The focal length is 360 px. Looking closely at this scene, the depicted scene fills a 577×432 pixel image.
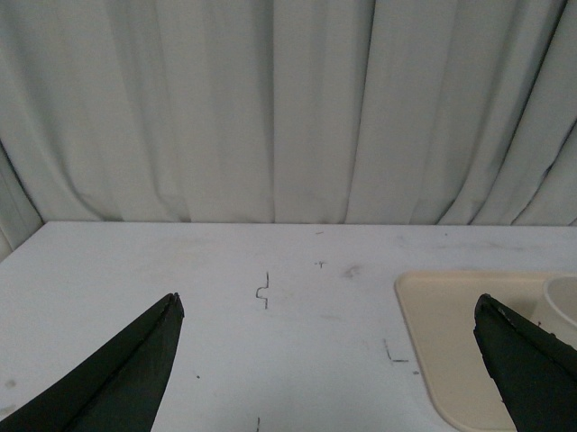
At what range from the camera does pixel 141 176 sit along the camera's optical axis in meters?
0.549

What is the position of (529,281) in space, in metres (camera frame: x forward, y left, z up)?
(0.496, -0.336, -0.084)

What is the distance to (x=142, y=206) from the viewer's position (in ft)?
1.933

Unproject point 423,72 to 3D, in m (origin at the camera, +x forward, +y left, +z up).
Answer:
(0.455, -0.172, 0.190)

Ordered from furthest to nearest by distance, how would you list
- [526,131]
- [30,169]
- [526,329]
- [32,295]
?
[30,169] > [526,131] > [32,295] > [526,329]

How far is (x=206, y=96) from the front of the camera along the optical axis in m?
0.472

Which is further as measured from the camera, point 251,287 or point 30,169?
point 30,169

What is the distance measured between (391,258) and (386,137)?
0.178 metres

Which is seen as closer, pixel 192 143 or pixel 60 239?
pixel 192 143

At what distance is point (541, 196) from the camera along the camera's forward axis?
1.887ft

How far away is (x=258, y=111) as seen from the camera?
1.602ft

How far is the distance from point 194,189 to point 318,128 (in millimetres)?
216

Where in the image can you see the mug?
[563,301]

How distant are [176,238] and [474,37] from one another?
1.656 ft

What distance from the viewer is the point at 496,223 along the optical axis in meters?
0.617

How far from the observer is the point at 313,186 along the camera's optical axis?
560mm

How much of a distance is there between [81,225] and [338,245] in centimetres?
44.0

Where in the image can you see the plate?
[451,334]

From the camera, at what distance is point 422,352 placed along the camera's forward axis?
391mm
